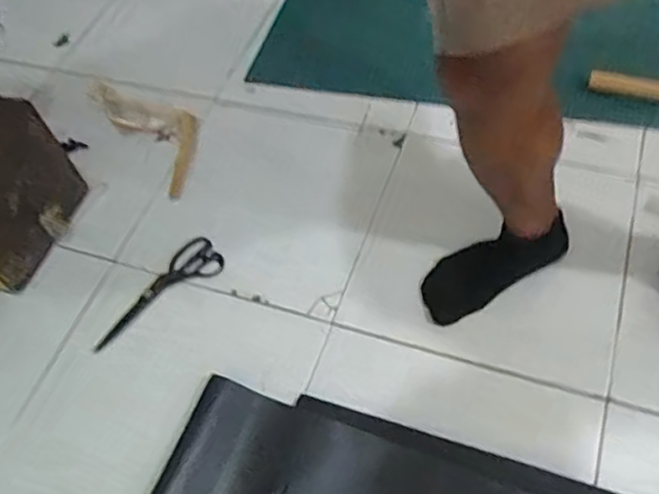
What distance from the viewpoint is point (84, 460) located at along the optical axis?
2.754 feet

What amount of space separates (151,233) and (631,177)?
0.824 m

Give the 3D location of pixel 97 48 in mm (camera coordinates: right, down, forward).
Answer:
(-554, -475, 1488)

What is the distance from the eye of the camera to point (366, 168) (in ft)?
3.611

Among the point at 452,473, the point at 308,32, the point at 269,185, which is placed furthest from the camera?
the point at 308,32

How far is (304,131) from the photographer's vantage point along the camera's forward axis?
1.170 m

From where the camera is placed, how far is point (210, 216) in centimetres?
108.0

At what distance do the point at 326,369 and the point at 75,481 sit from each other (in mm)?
366

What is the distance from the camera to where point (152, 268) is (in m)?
1.020

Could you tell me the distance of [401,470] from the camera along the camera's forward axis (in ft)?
2.614

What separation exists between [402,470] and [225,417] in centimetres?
24.7

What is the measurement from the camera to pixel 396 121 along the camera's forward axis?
1.148m

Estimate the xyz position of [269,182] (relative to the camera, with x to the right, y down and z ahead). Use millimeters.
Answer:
(-107, -114, 1107)

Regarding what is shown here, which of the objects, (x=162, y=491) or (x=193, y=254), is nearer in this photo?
(x=162, y=491)

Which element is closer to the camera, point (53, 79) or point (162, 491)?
point (162, 491)

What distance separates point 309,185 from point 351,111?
18.6 cm

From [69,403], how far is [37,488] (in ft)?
0.387

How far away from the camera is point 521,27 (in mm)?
513

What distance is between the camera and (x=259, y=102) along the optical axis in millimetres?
1239

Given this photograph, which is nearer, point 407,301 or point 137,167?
point 407,301

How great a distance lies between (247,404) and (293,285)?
8.38 inches

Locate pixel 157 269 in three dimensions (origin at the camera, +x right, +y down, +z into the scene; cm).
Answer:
(-28.1, 3.6, 101.6)

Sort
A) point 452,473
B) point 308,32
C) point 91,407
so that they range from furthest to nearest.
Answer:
1. point 308,32
2. point 91,407
3. point 452,473
